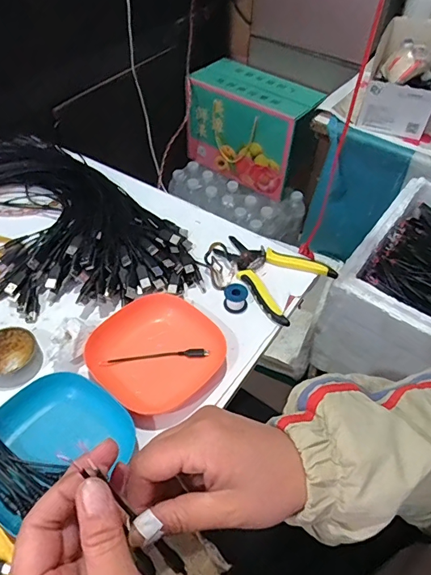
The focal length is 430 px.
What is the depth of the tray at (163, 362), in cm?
49.2
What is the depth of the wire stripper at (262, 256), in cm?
58.8
